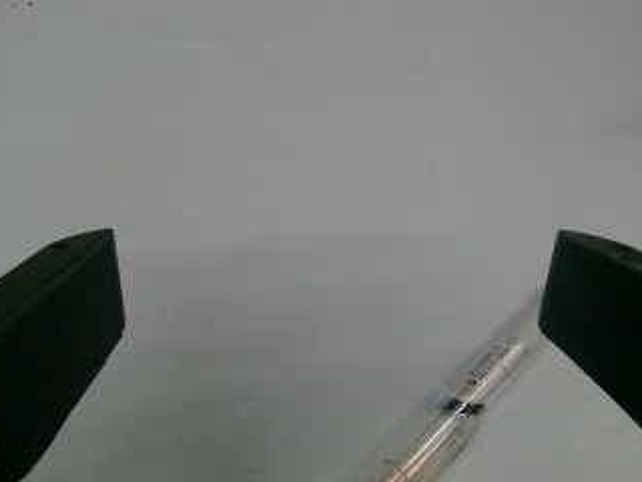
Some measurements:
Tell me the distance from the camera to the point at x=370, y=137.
22.1 centimeters
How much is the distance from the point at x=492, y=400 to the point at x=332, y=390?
6.0 centimeters
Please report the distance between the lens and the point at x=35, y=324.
6.3 centimeters
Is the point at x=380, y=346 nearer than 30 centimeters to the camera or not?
yep
